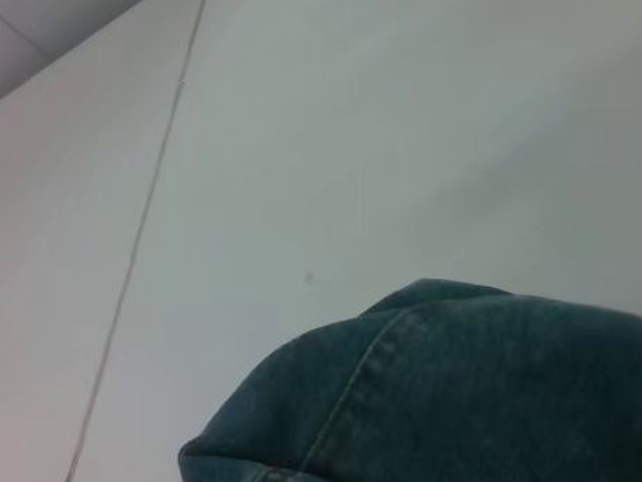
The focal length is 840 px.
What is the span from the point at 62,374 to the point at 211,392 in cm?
13.9

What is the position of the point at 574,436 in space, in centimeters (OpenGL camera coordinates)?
(6.6, -5.1, -22.4)

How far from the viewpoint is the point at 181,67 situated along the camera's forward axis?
61.5 centimetres

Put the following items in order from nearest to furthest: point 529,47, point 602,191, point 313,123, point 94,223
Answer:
point 602,191 < point 529,47 < point 313,123 < point 94,223

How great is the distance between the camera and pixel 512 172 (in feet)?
1.087

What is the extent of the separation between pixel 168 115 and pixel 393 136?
0.236 meters

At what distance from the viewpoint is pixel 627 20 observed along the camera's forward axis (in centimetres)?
33.6

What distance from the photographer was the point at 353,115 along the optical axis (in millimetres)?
428

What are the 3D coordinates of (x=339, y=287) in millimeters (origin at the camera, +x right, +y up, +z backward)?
(8, -20, -361)

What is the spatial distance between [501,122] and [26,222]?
16.78 inches

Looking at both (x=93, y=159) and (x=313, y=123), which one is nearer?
(x=313, y=123)

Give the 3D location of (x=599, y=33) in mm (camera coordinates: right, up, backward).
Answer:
(111, 82, -342)

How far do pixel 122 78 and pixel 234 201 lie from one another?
27.6 cm

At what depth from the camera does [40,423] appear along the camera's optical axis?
467 mm

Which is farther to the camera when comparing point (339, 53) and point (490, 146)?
point (339, 53)

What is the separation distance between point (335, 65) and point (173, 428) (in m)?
0.215

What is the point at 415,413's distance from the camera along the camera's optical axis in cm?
24.8

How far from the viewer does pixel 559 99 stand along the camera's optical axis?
33.7 centimetres

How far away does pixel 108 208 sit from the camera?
1.850ft

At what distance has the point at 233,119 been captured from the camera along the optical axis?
0.515 m

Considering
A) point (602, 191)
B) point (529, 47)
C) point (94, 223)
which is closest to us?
point (602, 191)

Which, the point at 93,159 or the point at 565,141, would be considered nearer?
the point at 565,141

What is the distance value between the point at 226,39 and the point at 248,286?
24.7 centimetres
